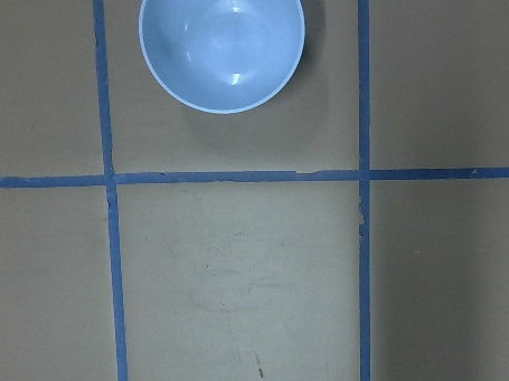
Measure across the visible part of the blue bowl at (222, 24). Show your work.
True size ≈ 13.5 cm
Edges: (139, 30), (304, 30)
Size in pixels = 304 - 139 = 165 px
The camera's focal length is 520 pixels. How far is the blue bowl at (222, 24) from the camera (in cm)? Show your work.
Depth = focal length × true size / size in pixels = 520 × 13.5 / 165 = 42.5 cm
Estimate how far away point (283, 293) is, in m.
0.504
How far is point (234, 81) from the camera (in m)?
0.471
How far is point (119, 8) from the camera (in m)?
0.475
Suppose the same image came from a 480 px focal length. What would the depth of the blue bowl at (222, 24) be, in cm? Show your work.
Depth = focal length × true size / size in pixels = 480 × 13.5 / 165 = 39.3 cm
